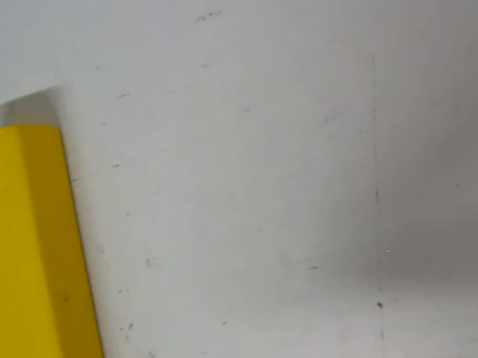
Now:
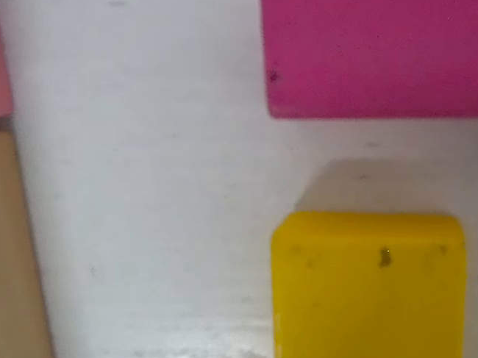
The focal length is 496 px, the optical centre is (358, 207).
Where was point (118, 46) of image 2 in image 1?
out of view
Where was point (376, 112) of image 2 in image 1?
out of view
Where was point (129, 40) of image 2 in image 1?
out of view
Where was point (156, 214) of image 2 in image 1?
out of view
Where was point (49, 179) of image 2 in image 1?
out of view
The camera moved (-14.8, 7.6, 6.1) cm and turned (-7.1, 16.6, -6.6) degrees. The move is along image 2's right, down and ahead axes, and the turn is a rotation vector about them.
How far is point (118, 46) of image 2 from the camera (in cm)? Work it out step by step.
In image 1: out of view, so can't triangulate
Depth by eye ~ 8.6 cm
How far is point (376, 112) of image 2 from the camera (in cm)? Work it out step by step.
In image 1: out of view, so can't triangulate
Depth by eye ~ 7.2 cm
